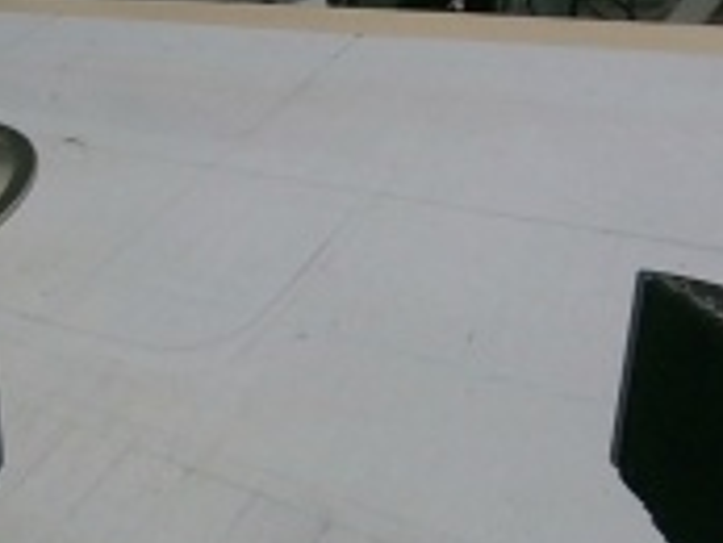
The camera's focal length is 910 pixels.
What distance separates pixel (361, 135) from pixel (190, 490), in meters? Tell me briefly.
Pixel (190, 490) lies at a distance from pixel (361, 135) of about 0.180 meters.
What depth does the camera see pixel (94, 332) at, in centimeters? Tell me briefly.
From where the picture was taken, pixel (94, 332) is about 27.2 centimeters away.
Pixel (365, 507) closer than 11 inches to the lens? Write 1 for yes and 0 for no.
1
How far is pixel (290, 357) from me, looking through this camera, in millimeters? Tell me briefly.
In this image, the depth of pixel (290, 357) is roughly 256 millimeters.
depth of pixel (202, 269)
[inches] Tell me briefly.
The estimated depth of pixel (202, 269) from the camera is 11.6 inches.
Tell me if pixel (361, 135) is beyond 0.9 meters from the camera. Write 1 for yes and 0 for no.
0
